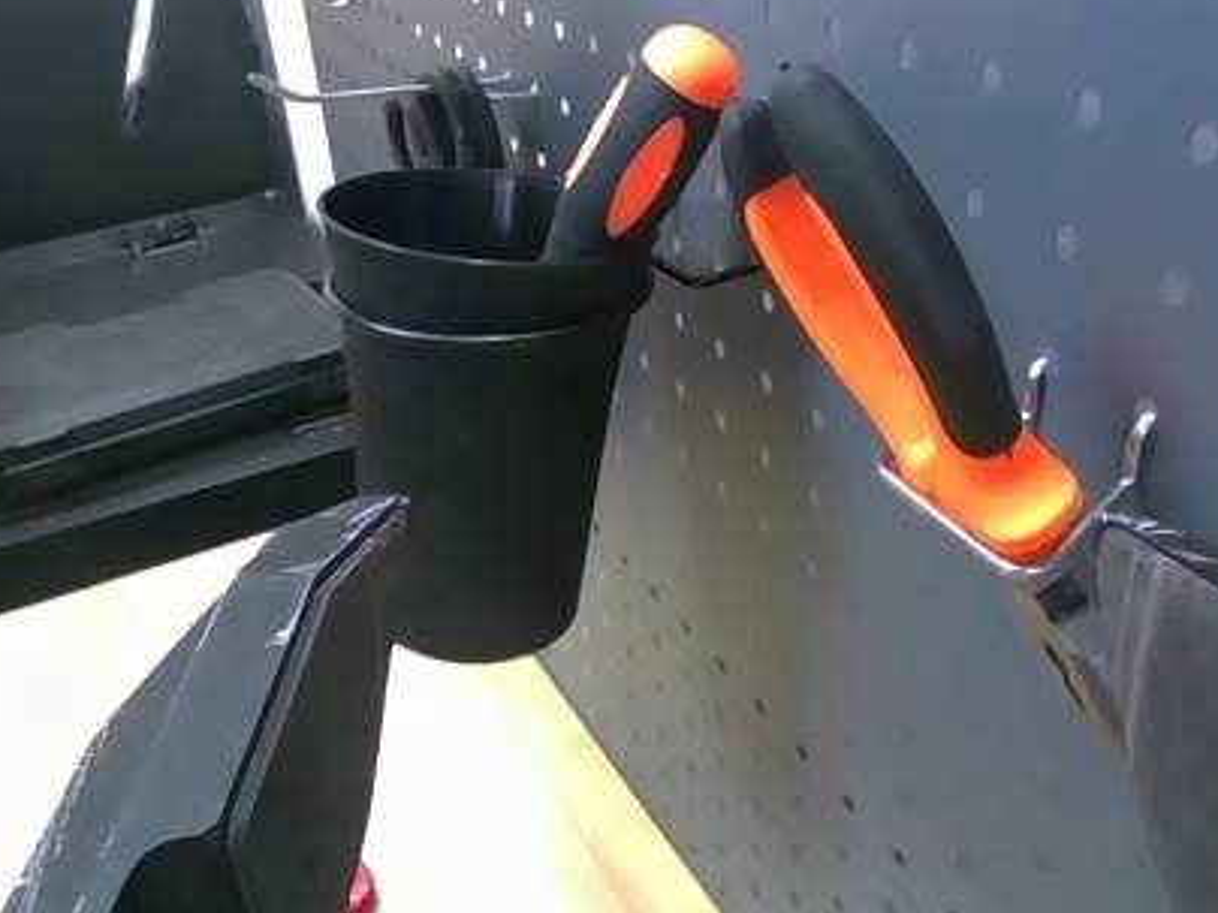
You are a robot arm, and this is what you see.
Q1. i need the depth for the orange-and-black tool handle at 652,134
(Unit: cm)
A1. 25.9 cm

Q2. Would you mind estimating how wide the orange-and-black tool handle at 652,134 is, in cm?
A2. 2.4 cm

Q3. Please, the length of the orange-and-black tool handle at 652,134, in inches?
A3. 2.2 in

